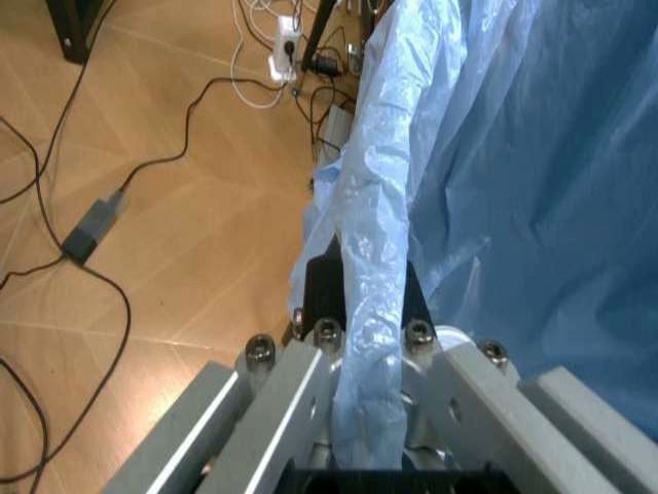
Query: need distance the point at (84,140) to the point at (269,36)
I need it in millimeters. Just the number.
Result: 735
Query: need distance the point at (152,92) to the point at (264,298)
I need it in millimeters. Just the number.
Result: 643
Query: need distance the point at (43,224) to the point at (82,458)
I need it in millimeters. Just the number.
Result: 452
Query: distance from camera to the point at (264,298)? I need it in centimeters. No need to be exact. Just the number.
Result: 95
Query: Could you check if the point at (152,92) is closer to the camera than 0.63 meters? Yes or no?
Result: no
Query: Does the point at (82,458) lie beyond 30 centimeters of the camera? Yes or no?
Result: yes
